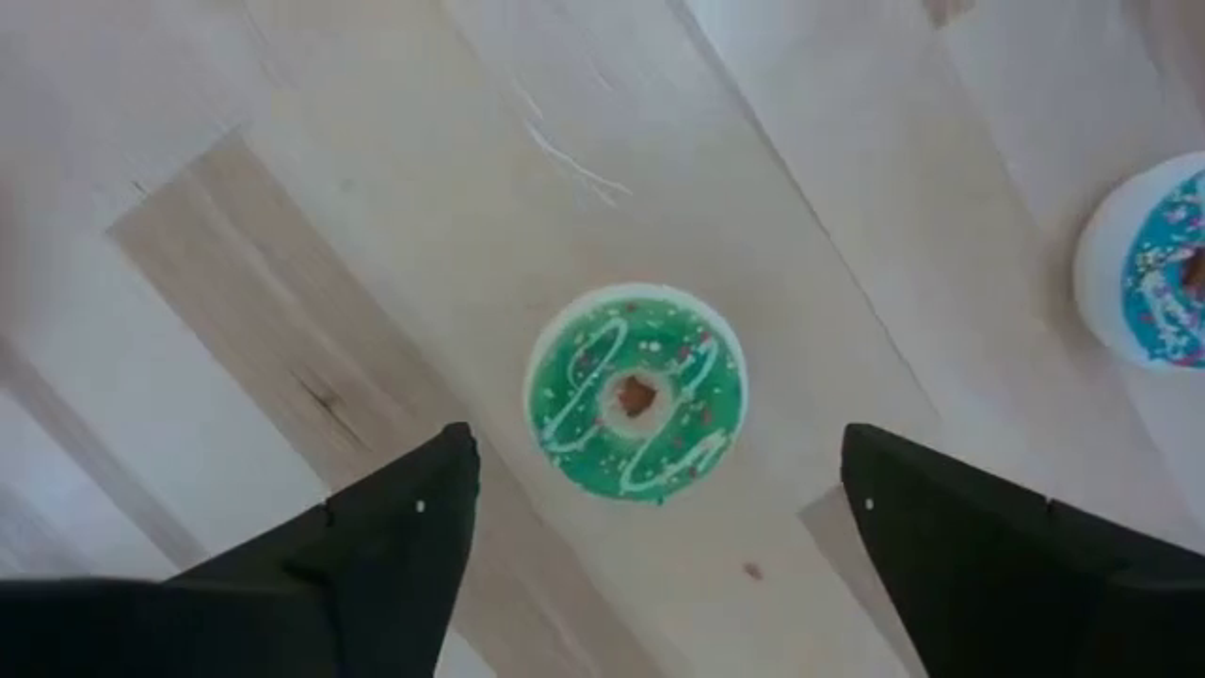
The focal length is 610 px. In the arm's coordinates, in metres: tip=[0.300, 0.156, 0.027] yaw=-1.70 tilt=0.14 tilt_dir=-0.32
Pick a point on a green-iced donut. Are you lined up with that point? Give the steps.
Green-iced donut: pixel (637, 332)
Spot straight below the gripper: (652, 413)
Gap right in the picture ≈ -0.003 m
Gap up in the picture ≈ 0.018 m
Picture right, in the arm's axes = (cos(yaw), sin(yaw)) = (cos(-1.70), sin(-1.70)) = (-0.129, -0.992)
Picture up, in the arm's axes = (-sin(yaw), cos(yaw)) = (0.992, -0.129)
Move = gap right · picture right + gap up · picture up = -0.003 · (-0.129, -0.992) + 0.018 · (0.992, -0.129) = (0.018, 0.001) m
Goal = tip + move = (0.300, 0.156) + (0.018, 0.001) = (0.318, 0.157) m
Distance to move = √(0.018² + 0.001²) = 0.018 m
Lined up (within 0.02 m)? 0.018 < 0.02, so yes
